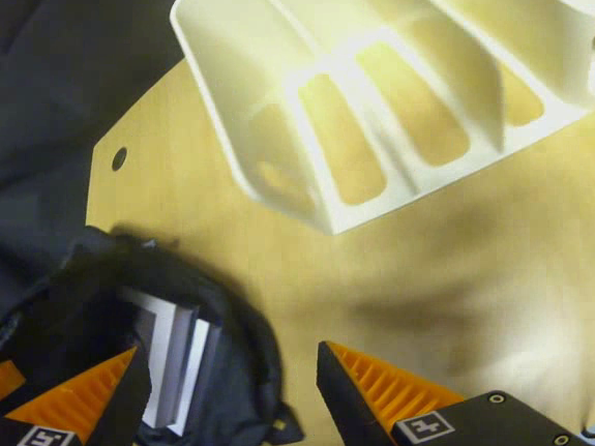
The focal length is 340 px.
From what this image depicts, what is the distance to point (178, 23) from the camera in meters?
0.205

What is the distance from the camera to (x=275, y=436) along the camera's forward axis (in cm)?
24.8

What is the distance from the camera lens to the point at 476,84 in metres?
0.242

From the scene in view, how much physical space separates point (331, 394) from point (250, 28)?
0.325 metres

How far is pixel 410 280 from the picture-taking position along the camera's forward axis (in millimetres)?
241

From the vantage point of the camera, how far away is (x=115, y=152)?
0.554m

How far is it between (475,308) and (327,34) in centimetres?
30.9

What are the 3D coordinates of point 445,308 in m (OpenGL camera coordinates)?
(0.112, -0.069, -0.220)

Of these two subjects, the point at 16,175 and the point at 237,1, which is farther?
the point at 16,175

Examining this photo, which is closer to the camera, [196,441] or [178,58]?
[196,441]

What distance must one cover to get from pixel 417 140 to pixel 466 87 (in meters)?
0.078

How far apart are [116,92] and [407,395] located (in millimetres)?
670

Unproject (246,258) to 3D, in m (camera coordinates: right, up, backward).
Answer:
(-0.050, -0.040, -0.329)

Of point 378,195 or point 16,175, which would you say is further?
point 16,175

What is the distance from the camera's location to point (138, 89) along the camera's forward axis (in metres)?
0.538

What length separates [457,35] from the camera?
0.259 m

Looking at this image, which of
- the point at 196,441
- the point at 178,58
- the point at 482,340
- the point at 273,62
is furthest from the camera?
the point at 178,58

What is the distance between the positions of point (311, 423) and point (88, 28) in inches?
25.59

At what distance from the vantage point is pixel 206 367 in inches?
10.02

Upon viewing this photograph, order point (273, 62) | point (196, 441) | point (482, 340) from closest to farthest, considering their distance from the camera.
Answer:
1. point (482, 340)
2. point (196, 441)
3. point (273, 62)

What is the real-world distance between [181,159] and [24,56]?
35.9cm

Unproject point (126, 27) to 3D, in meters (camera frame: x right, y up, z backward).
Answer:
(-0.249, 0.361, -0.392)

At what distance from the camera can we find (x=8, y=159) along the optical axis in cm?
54.7
